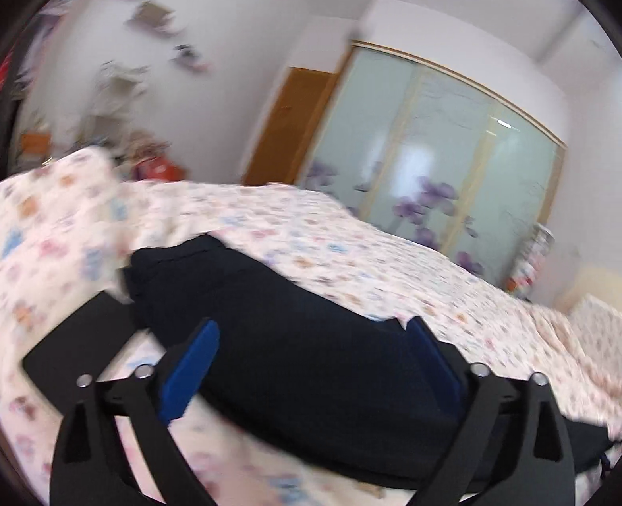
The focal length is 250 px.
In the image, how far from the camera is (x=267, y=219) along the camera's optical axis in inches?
24.71

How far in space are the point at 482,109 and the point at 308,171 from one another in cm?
196.6

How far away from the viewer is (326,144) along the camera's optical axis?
2298 mm

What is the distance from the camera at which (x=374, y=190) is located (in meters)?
2.205

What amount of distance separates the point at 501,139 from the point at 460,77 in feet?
2.453

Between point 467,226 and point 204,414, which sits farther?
point 467,226

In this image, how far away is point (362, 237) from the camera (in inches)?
37.00

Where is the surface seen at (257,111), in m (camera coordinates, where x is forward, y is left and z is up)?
(2.871, 0.738, 1.937)

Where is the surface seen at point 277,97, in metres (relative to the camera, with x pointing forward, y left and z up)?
(2.940, 0.481, 2.202)

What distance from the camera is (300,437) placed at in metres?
0.140

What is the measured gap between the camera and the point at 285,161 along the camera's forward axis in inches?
108.62

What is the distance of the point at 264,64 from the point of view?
2.393 metres

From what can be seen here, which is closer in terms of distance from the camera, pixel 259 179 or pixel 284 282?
pixel 284 282

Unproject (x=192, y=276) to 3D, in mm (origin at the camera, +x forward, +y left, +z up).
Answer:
(245, 130, -26)

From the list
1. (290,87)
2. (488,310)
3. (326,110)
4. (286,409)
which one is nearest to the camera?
(286,409)

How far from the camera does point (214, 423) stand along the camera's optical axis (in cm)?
13.1

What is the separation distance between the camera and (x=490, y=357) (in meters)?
0.386

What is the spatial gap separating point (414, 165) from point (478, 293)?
1.501 meters

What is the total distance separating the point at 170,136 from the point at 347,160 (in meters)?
1.786

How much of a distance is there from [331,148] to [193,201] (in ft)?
6.854

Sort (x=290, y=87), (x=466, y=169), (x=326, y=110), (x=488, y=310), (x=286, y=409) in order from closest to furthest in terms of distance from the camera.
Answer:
(x=286, y=409), (x=488, y=310), (x=466, y=169), (x=326, y=110), (x=290, y=87)

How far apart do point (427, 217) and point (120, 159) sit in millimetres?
2639

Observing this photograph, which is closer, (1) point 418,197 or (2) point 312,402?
(2) point 312,402
